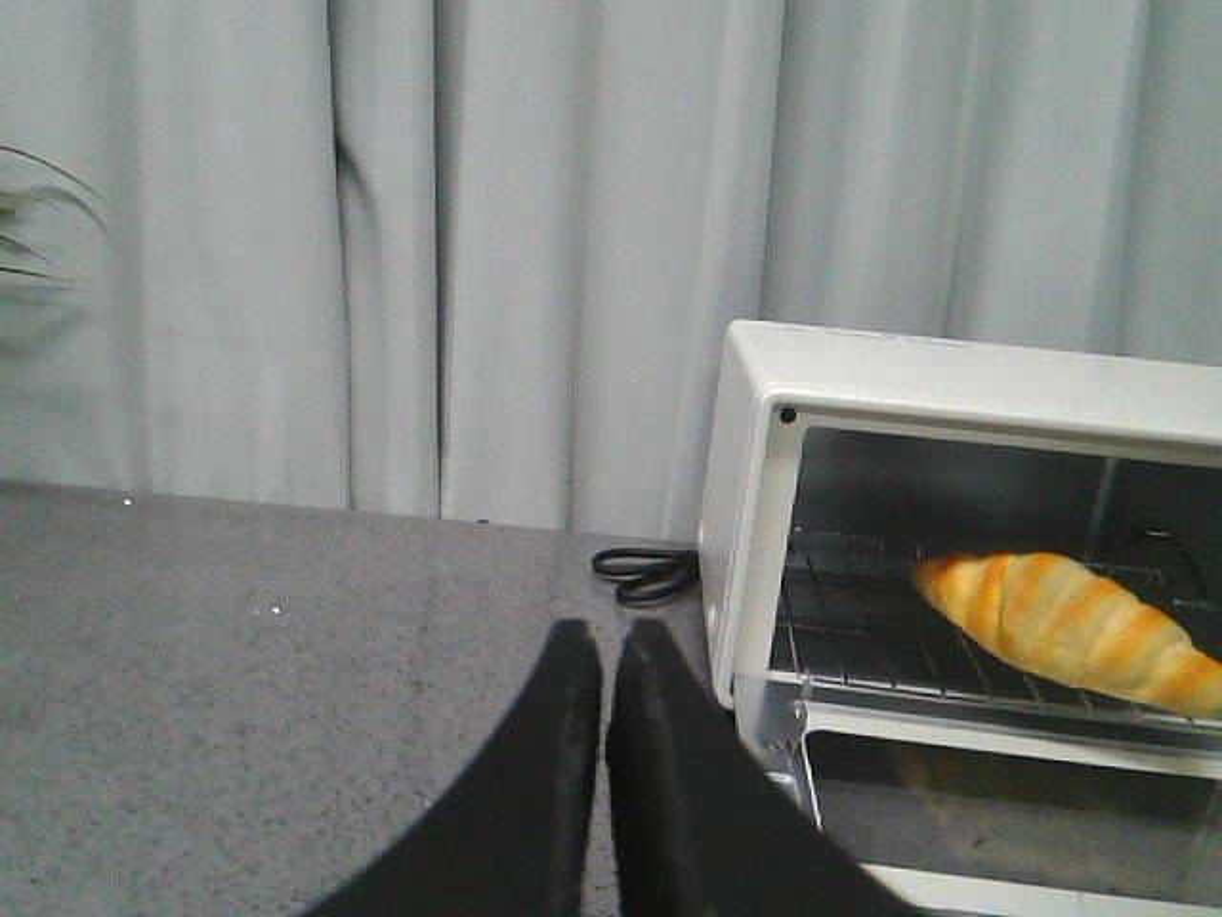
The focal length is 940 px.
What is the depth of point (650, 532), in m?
0.794
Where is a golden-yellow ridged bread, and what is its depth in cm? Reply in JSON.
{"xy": [1041, 612], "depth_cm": 46.2}
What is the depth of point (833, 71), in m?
0.708
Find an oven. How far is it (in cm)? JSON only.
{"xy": [995, 788], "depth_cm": 50.0}
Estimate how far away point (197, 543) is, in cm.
69.6
